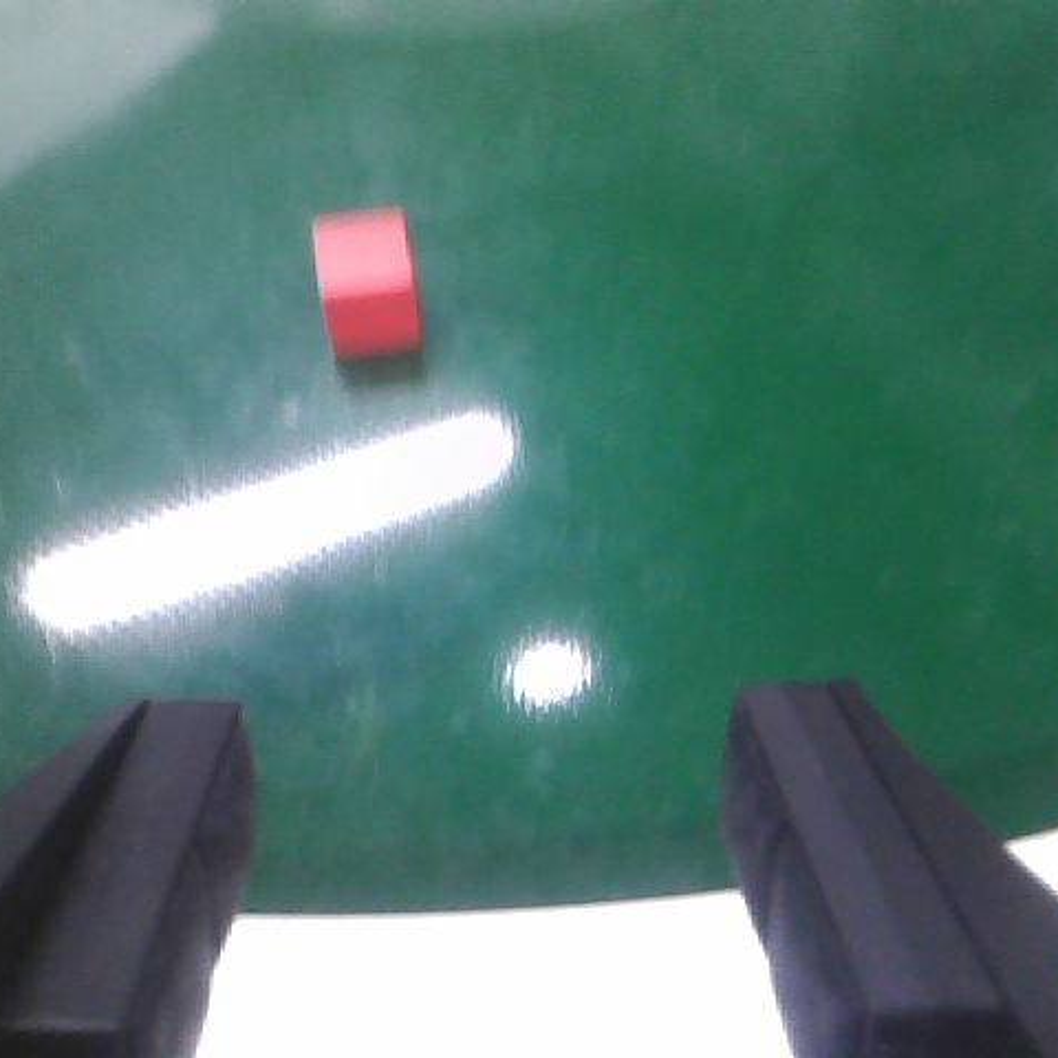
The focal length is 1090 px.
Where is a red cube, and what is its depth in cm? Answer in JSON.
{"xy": [364, 258], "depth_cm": 40.4}
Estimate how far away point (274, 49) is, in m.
0.536
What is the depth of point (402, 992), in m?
0.280
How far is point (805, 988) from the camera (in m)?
0.086
